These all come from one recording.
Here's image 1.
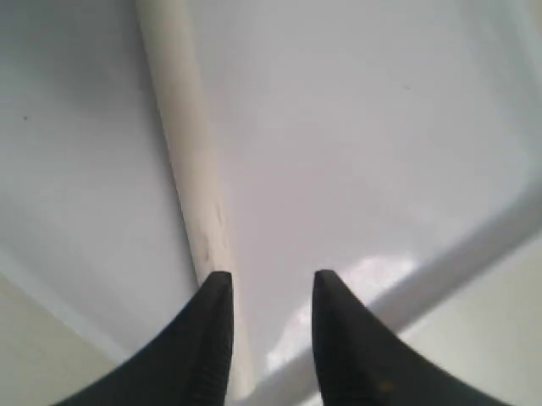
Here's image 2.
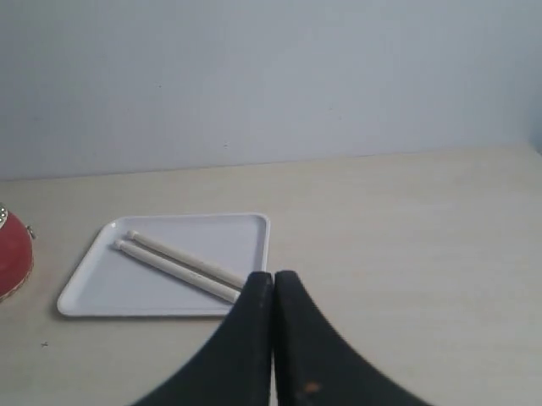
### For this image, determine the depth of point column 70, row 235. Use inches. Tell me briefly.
Close to 25.4 inches.

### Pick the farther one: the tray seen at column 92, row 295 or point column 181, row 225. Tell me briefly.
Point column 181, row 225 lies farther out.

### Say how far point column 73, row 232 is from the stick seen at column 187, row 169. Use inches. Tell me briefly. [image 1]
Roughly 1.8 inches.

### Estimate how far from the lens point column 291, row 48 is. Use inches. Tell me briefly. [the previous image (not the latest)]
Its depth is about 5.4 inches.

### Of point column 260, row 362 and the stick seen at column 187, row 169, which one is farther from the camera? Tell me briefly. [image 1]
The more distant is point column 260, row 362.

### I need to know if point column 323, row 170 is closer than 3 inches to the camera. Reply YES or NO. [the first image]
NO

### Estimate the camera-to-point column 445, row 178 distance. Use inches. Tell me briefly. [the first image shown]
Its depth is about 6.6 inches.

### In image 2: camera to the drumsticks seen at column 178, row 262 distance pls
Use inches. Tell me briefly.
About 22.6 inches from the camera.

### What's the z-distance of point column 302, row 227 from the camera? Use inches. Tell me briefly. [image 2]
Point column 302, row 227 sits about 24.0 inches away.

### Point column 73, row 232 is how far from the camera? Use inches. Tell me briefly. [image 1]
I'd estimate 5.9 inches.

